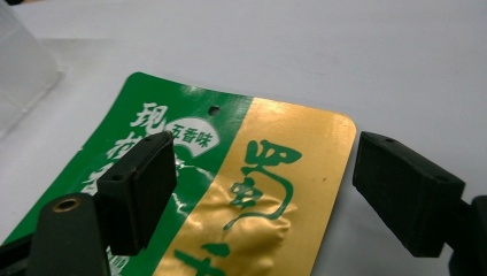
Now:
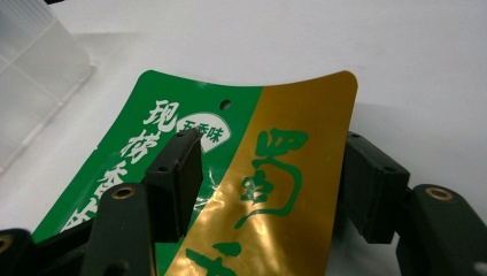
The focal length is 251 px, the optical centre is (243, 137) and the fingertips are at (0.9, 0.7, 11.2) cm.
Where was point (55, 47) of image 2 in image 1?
[20, 52]
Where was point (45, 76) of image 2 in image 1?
[8, 82]
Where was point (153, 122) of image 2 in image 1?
[141, 124]
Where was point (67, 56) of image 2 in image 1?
[32, 62]
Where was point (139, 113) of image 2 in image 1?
[126, 115]
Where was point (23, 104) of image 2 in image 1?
out of view
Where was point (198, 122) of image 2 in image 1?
[186, 126]
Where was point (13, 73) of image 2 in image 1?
out of view
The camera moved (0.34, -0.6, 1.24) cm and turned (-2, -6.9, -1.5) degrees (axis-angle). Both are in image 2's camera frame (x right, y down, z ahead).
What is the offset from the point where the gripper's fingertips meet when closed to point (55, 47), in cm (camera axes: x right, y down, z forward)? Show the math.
In image 1: (20, 52)
Lens distortion: small
With the camera's turn undone = (20, 52) rotated by (2, 6.9, 1.5) degrees = (69, 45)
Shift in x = 69 − 55 = 14 px
Pixels from centre = 69 − 243 = -174 px
Depth = (focal length × move right − pixels from centre × move ahead) ÷ shift = (251 × 0.34 − (-174) × 1.24) ÷ 14 = (85.34 − (-215.76)) ÷ 14 = 301.1 ÷ 14 = 21.5 cm
Right of the camera ≈ -16.3 cm
Down from the camera ≈ -7.8 cm
From the fingertips = (right, down, depth) − fingertips = (-16.3, -7.8, 21.5) − (0.9, 0.7, 11.2) = (-17.2, -8.5, 10.3) cm
Between the fingers? no
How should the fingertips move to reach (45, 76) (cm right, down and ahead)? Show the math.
In image 1: (8, 82)
Lens distortion: small
With the camera's turn undone = (8, 82) rotated by (2, 6.9, 1.5) degrees = (59, 73)
Shift in x = 59 − 45 = 14 px
Pixels from centre = 59 − 243 = -184 px
Depth = (focal length × move right − pixels from centre × move ahead) ÷ shift = (251 × 0.34 − (-184) × 1.24) ÷ 14 = (85.34 − (-228.16)) ÷ 14 = 313.5 ÷ 14 = 22.4 cm
Right of the camera ≈ -17.9 cm
Down from the camera ≈ -5.5 cm
From the fingertips = (right, down, depth) − fingertips = (-17.9, -5.5, 22.4) − (0.9, 0.7, 11.2) = (-18.8, -6.2, 11.2) cm
Between the fingers? no
